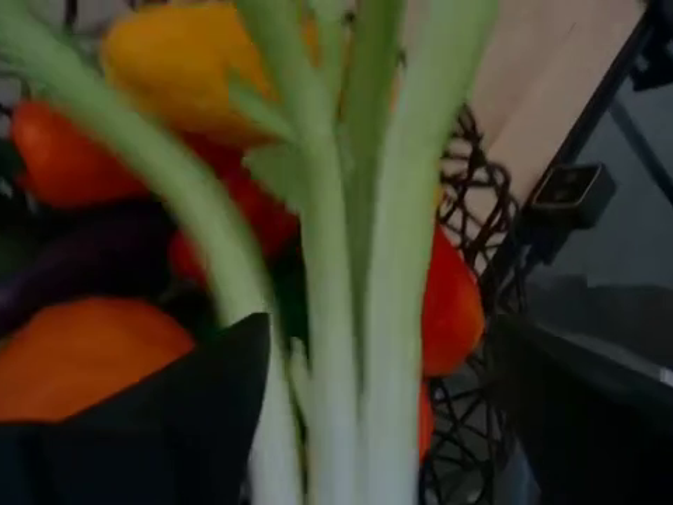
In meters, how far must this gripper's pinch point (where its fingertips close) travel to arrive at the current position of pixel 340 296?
0.03

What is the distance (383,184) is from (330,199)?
0.02m

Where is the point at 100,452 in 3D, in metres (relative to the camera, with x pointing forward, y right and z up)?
(0.044, -0.023, -0.019)

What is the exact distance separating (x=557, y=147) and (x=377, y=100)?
0.32m

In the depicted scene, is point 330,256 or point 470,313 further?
point 470,313

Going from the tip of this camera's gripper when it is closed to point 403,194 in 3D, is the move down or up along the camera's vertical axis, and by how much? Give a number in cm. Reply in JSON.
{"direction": "up", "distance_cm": 3.7}

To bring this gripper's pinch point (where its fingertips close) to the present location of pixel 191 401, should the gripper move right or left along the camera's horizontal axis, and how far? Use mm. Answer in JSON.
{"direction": "left", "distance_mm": 33}

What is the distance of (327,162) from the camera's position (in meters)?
0.13

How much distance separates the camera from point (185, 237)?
0.18 m

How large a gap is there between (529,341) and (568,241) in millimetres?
304

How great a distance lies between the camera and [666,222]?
1.85m

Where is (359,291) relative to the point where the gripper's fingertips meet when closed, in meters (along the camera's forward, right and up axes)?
(0.032, -0.005, 0.008)

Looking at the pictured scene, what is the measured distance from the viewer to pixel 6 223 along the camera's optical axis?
0.16m

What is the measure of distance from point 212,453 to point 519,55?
399mm

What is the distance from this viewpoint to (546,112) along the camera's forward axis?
388mm

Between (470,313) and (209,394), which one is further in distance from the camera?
(470,313)

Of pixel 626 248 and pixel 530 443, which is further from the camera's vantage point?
pixel 626 248

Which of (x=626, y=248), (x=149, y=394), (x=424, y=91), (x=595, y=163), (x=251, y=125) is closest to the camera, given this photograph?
(x=149, y=394)

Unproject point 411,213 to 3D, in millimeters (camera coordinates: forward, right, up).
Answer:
(135, 22, 11)

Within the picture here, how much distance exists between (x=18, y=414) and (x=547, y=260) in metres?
0.35

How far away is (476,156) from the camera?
0.23 meters

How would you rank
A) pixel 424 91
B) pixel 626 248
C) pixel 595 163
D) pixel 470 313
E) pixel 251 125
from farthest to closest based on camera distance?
pixel 626 248 > pixel 595 163 > pixel 470 313 > pixel 251 125 > pixel 424 91

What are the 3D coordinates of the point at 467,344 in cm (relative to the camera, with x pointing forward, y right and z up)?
(21.7, 6.3, -4.4)

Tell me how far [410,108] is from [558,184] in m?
0.28

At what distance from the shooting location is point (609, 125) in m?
1.68

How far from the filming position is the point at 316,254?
0.14 meters

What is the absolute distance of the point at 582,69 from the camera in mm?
403
